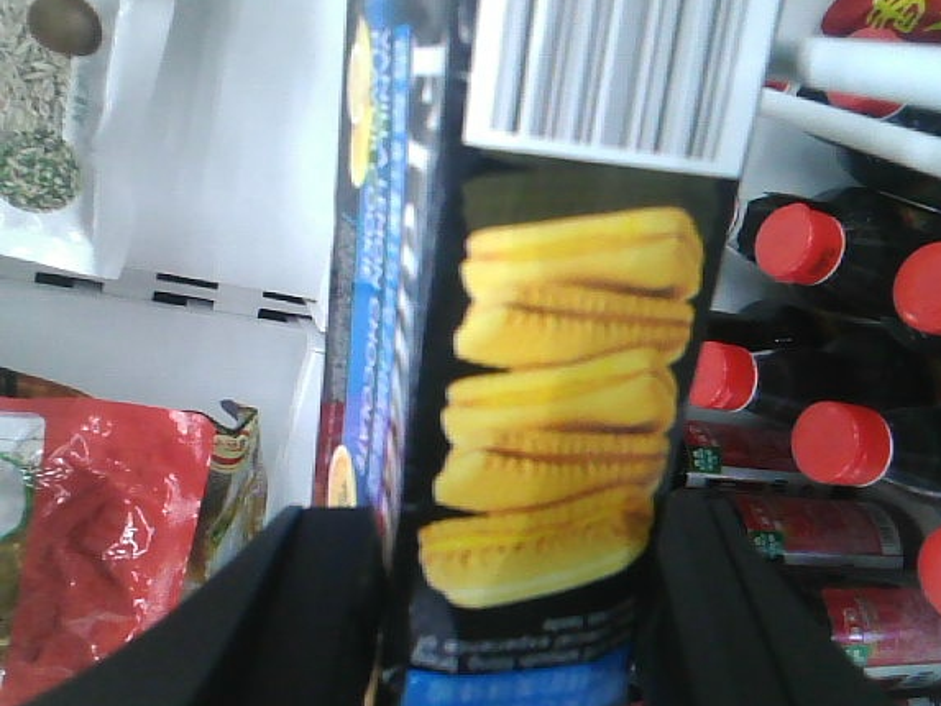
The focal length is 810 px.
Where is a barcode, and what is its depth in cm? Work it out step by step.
Location: (608, 74)
Opposite edges: (474, 49), (760, 82)
Size in pixels = √((760 - 474)² + (82 - 49)²) = 288 px
Real size ≈ 2.8 cm
Depth = focal length · real size / size in pixels = 810 · 2.8 / 288 = 7.9 cm
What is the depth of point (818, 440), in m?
0.299
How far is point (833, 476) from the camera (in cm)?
29.4
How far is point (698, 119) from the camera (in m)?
0.077
